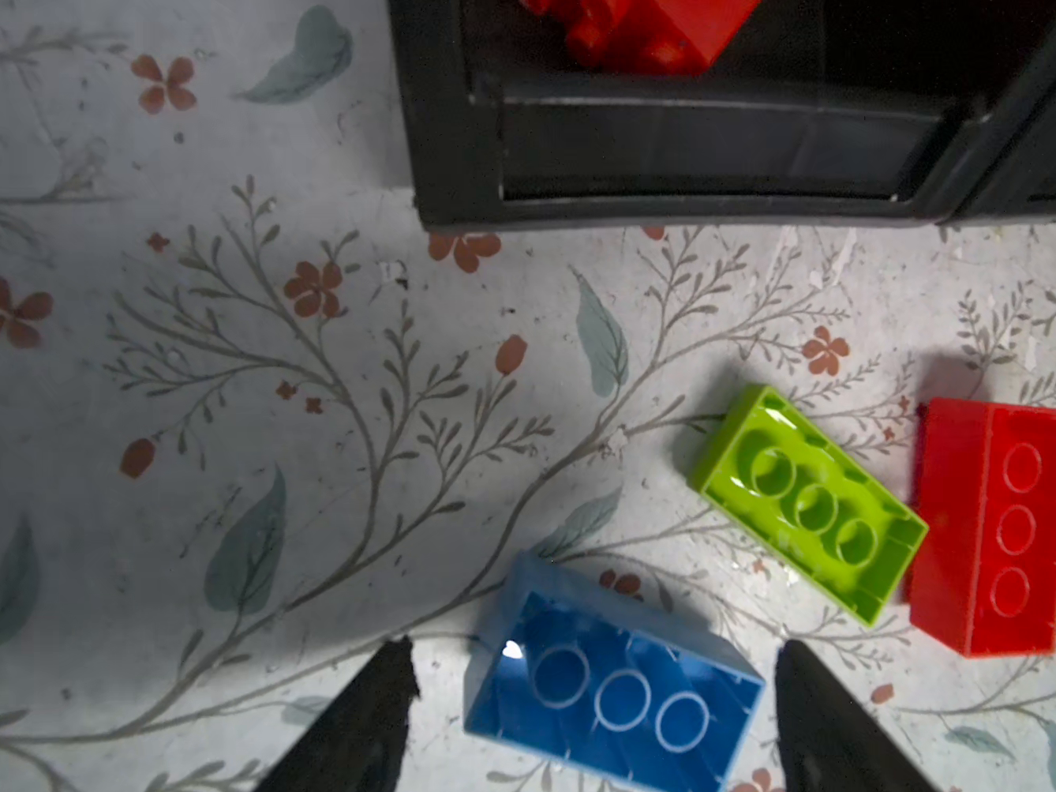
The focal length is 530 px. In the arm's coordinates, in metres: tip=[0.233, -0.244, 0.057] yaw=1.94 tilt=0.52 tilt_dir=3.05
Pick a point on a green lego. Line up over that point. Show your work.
Green lego: pixel (776, 476)
Where the gripper would land: (563, 613)
Error right in the image ≈ 0.060 m
Error up in the image ≈ 0.023 m
Image right, in the arm's axes = (cos(yaw), sin(yaw)) = (cos(1.94), sin(1.94)) = (-0.361, 0.933)
Image up, in the arm's axes = (-sin(yaw), cos(yaw)) = (-0.933, -0.361)
Move = error right × image right + error up × image up = 0.060 × (-0.361, 0.933) + 0.023 × (-0.933, -0.361) = (-0.043, 0.048) m
New position = tip + move = (0.233, -0.244) + (-0.043, 0.048) = (0.190, -0.196) m
Length of the move = √((-0.043)² + 0.048²) = 0.064 m
Lined up already (within 0.02 m)? 0.064 ≥ 0.02, so no
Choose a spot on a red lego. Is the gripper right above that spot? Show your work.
Red lego: pixel (997, 453)
Where the gripper would land: (563, 613)
Error right in the image ≈ 0.118 m
Error up in the image ≈ 0.028 m
Image right, in the arm's axes = (cos(yaw), sin(yaw)) = (cos(1.94), sin(1.94)) = (-0.361, 0.933)
Image up, in the arm's axes = (-sin(yaw), cos(yaw)) = (-0.933, -0.361)
Move = error right × image right + error up × image up = 0.118 × (-0.361, 0.933) + 0.028 × (-0.933, -0.361) = (-0.069, 0.100) m
New position = tip + move = (0.233, -0.244) + (-0.069, 0.100) = (0.164, -0.144) m
Length of the move = √((-0.069)² + 0.100²) = 0.121 m
Lined up (within 0.02 m)? 0.121 ≥ 0.02, so no
